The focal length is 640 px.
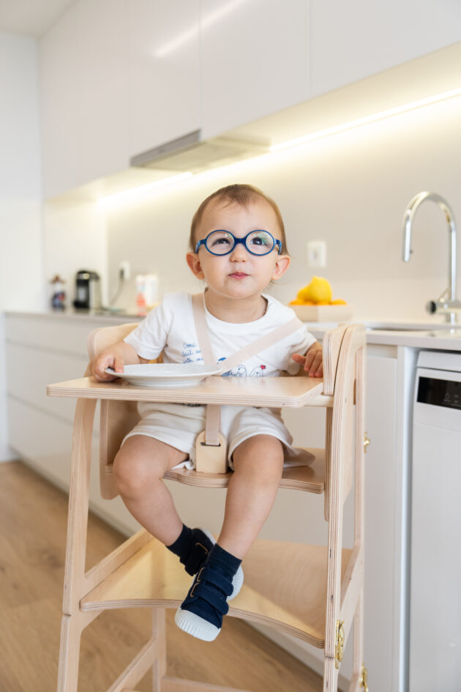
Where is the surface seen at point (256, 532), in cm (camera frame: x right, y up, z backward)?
(4, -28, -95)

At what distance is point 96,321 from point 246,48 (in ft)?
3.65

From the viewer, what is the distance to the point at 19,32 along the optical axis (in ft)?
11.2

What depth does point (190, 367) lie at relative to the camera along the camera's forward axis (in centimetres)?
101

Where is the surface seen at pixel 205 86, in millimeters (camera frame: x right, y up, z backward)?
(-80, 852, -2100)

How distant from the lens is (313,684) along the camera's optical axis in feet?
4.94

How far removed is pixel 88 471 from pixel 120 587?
203 mm

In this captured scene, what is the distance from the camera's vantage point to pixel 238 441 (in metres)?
1.03

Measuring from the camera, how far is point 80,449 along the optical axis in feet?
3.35

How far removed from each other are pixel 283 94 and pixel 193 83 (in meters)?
0.53

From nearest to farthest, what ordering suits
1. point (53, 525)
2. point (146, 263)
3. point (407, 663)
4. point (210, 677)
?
point (407, 663) < point (210, 677) < point (53, 525) < point (146, 263)

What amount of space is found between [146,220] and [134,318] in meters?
1.05

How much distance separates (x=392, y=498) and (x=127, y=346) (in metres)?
0.61

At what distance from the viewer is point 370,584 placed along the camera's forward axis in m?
1.33

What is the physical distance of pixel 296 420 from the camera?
1515 mm

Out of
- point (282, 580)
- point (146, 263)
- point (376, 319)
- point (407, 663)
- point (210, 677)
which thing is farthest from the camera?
point (146, 263)

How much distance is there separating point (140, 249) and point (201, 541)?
2.40 m

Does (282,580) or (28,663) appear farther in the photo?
(28,663)

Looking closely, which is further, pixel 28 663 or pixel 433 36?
pixel 28 663

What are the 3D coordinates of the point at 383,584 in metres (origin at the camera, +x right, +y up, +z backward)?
(0.31, -0.48, -1.30)

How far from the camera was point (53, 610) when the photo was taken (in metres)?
1.85

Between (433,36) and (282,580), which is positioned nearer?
(282,580)

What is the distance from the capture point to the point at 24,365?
3.24 metres
